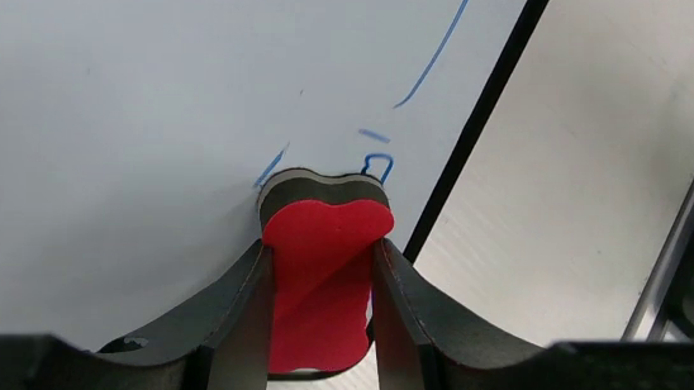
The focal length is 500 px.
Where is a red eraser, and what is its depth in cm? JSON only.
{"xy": [321, 222], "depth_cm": 14.3}
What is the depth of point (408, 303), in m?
0.094
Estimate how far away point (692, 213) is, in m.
0.317
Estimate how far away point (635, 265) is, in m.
0.292
